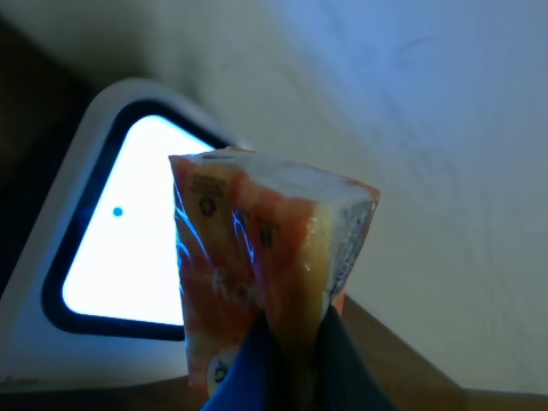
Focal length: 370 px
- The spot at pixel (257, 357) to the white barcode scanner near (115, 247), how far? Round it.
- about 9 cm
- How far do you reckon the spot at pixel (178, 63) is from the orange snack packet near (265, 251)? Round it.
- about 15 cm
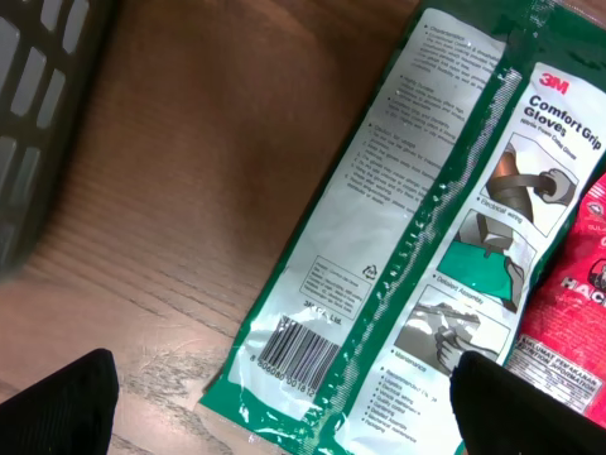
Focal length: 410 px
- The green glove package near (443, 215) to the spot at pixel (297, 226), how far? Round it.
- about 8 cm
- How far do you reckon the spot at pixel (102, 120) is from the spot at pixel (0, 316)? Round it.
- about 13 cm
